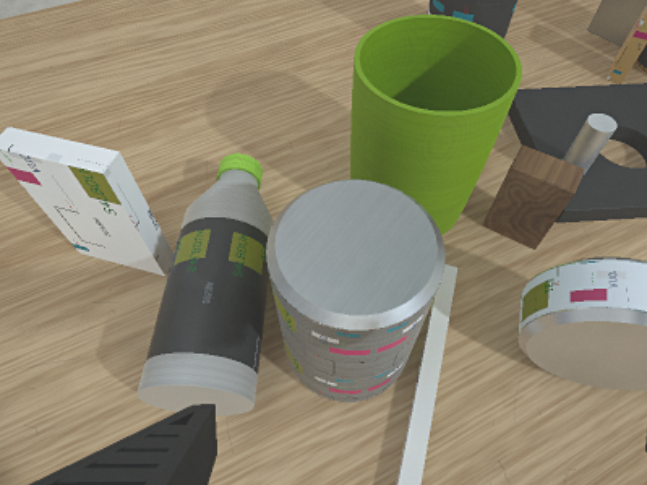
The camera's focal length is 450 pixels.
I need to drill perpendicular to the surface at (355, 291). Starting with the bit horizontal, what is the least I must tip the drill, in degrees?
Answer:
90°
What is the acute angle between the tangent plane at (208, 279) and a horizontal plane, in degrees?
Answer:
4°
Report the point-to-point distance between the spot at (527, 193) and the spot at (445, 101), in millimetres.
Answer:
84 millimetres
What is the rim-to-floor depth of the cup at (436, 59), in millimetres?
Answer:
108 millimetres
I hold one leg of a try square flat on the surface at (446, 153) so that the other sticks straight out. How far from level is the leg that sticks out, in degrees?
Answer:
1°
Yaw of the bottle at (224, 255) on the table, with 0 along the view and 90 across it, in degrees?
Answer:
3°
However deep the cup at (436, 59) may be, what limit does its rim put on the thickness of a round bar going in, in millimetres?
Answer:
84 millimetres
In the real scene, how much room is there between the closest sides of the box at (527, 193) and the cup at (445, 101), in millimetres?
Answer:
14 millimetres
